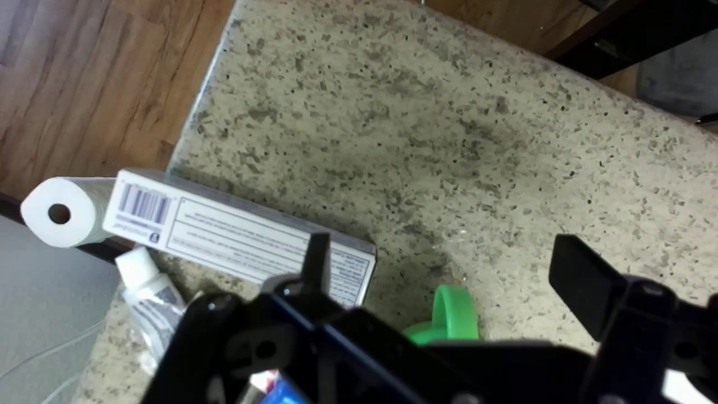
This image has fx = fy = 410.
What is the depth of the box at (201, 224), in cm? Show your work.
Actual span ≈ 14.0 cm
Edges: (111, 195), (369, 280)
Span in pixels = sqrt((369 - 111)^2 + (280 - 195)^2) = 272 px
Depth = focal length * actual span / span in pixels = 410 * 14.0 / 272 = 21.1 cm
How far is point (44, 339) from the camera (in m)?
0.699
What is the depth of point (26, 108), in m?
1.026
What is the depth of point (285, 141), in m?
0.239
